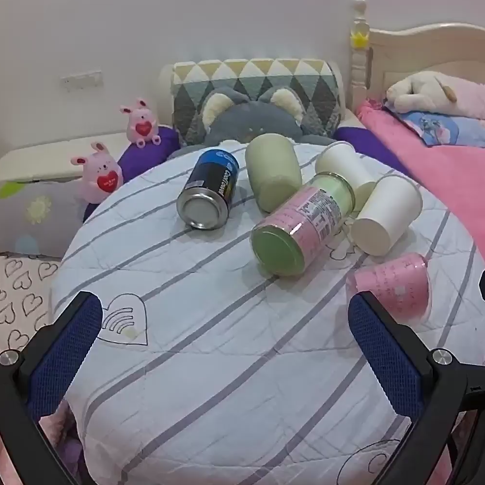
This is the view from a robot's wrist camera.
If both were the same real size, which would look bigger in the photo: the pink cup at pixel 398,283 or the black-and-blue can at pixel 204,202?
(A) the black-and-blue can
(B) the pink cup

(B)

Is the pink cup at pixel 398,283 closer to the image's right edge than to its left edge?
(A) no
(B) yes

(B)

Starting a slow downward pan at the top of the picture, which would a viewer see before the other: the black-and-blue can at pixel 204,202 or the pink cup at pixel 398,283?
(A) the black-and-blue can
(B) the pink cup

(A)

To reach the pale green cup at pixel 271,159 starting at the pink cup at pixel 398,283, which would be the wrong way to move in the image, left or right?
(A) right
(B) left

(A)

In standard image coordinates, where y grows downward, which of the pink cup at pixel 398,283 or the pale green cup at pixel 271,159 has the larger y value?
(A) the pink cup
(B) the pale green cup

(A)

